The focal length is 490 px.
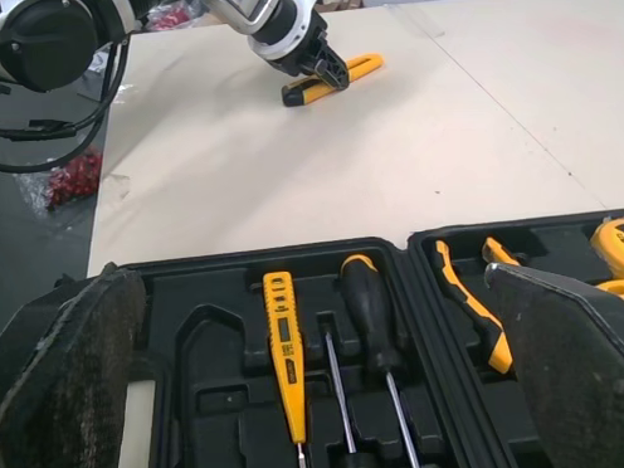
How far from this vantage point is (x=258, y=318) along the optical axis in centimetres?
29.1

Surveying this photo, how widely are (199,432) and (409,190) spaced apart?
24.5cm

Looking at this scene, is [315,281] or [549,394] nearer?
[549,394]

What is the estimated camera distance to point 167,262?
313 mm

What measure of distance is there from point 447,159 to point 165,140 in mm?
258

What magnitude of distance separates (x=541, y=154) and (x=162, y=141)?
340mm

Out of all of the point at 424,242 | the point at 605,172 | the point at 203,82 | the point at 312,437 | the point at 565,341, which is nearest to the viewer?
the point at 565,341

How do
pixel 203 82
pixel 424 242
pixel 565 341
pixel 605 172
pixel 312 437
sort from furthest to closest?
pixel 203 82
pixel 605 172
pixel 424 242
pixel 312 437
pixel 565 341

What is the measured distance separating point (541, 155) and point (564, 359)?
40.0 centimetres

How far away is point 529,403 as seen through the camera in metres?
0.089

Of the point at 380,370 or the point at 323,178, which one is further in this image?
the point at 323,178

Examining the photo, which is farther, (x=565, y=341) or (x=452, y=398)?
(x=452, y=398)

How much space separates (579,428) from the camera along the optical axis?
0.074 m

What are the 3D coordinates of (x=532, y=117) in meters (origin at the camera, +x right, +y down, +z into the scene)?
(0.208, -0.110, 0.481)

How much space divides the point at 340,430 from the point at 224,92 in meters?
0.394

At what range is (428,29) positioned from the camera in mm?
636

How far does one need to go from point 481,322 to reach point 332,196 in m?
0.165

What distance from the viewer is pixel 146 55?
0.602 meters

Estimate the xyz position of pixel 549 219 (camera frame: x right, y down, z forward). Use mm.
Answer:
(155, -10, 335)

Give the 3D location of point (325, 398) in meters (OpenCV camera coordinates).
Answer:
(0.006, 0.084, 0.256)

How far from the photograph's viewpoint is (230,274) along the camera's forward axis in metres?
0.314

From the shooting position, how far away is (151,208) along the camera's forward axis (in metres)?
0.395

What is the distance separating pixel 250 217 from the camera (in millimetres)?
384
